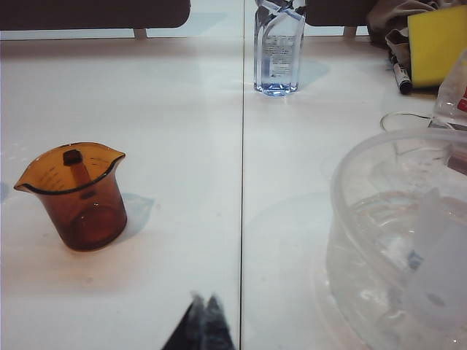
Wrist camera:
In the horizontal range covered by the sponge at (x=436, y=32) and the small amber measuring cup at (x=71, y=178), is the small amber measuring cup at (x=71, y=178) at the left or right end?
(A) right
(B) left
(B) left

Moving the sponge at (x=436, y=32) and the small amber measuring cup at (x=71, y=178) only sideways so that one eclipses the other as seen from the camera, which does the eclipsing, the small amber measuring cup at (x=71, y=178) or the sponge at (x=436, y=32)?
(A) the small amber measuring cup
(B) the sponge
(A) the small amber measuring cup

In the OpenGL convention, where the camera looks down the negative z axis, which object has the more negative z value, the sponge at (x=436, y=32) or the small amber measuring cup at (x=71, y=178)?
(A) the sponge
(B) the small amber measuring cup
(A) the sponge

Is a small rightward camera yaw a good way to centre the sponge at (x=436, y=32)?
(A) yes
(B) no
(A) yes

